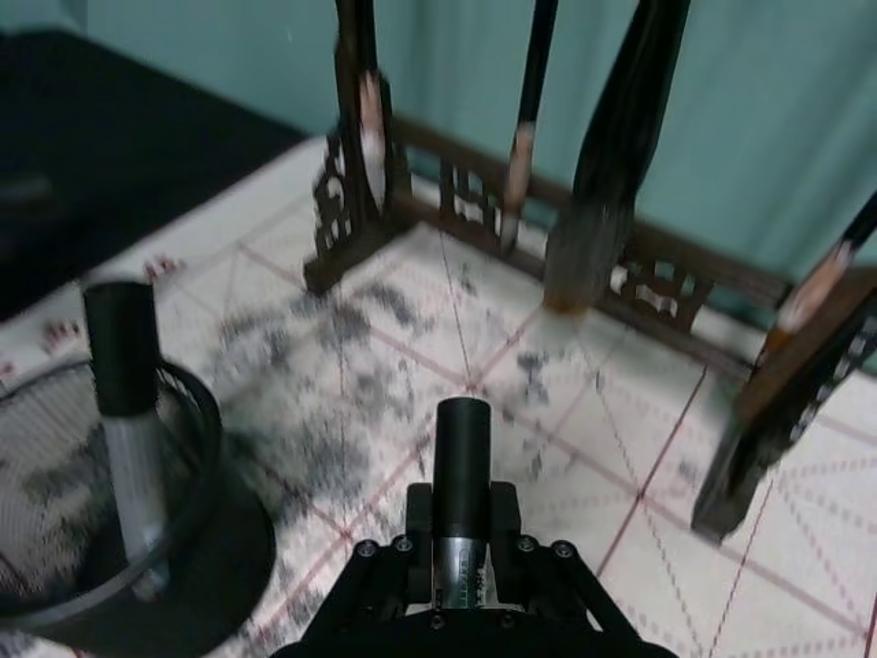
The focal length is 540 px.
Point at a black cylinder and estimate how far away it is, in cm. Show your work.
Location: (461, 472)
Opposite edges: (461, 398), (461, 536)
Span in pixels = 536 - 398 = 138 px
Physical span ≈ 4.0 cm
Distance = focal length · physical span / span in pixels = 540 · 4.0 / 138 = 15.7 cm
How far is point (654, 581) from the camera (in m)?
0.23
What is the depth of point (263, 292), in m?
0.34
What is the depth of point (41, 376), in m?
0.19
